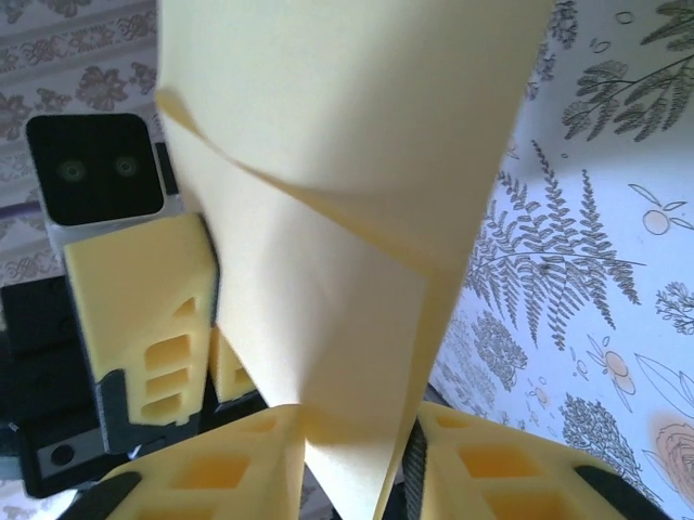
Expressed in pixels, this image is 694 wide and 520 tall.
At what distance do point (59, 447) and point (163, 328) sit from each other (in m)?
0.073

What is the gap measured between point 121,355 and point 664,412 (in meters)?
0.175

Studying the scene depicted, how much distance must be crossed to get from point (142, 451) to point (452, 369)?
0.321 meters

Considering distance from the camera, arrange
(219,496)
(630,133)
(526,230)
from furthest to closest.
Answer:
1. (526,230)
2. (630,133)
3. (219,496)

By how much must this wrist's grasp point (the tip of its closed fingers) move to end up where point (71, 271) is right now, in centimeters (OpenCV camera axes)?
(-6.5, -3.3, 0.3)

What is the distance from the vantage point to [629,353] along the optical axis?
15.6 centimetres

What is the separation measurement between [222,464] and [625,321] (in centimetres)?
14.7

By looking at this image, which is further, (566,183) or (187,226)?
(566,183)

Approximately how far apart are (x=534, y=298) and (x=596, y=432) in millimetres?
67

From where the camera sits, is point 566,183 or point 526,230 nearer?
point 566,183

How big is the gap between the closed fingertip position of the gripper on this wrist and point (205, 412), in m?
0.069

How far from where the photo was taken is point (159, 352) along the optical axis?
0.103m

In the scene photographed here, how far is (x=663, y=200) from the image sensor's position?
0.121 metres

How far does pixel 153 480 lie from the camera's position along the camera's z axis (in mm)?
60

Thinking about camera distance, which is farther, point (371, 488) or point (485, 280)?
point (485, 280)

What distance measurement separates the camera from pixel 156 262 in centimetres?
9.6

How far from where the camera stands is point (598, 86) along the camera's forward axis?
12.9 centimetres

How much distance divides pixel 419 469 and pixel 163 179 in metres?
0.146

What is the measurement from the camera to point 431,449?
0.068 m

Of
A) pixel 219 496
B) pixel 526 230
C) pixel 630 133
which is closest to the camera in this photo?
pixel 219 496

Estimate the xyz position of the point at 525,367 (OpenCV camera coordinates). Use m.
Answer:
(0.102, 0.063, 0.245)

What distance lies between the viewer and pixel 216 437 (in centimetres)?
7.3

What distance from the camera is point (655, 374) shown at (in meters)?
0.147

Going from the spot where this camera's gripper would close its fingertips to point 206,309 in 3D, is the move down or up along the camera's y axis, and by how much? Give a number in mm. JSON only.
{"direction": "up", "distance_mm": 23}

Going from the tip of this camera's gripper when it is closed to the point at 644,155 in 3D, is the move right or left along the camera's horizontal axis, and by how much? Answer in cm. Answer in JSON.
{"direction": "right", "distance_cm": 8.4}

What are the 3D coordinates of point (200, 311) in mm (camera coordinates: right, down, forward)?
(-36, 12, 102)

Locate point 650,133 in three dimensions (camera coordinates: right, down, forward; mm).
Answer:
(84, -35, 118)
